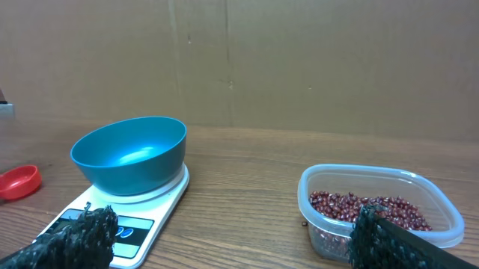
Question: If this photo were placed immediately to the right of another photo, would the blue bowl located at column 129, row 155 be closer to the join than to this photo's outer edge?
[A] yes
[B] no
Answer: [A] yes

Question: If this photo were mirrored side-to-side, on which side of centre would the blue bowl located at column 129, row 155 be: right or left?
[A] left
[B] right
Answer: [B] right

